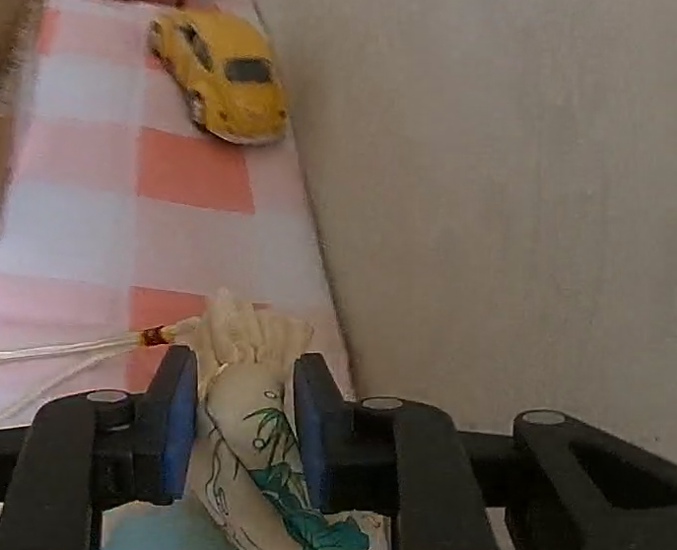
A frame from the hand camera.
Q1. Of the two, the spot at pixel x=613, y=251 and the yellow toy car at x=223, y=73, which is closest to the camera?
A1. spot at pixel x=613, y=251

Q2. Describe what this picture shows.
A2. A black gripper has its jaws on either side of a cream drawstring pouch with a green plant design, with a yellow toy car farther away on a red and white checked cloth.

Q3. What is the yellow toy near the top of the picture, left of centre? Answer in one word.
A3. Car

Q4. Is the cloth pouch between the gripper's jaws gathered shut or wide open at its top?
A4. The top of the pouch is gathered shut.

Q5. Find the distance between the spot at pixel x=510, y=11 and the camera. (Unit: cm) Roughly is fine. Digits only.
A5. 21

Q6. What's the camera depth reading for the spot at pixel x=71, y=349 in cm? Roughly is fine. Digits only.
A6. 24

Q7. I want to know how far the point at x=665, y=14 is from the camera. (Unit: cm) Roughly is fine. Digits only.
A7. 15

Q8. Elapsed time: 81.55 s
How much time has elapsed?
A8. 81.55 s

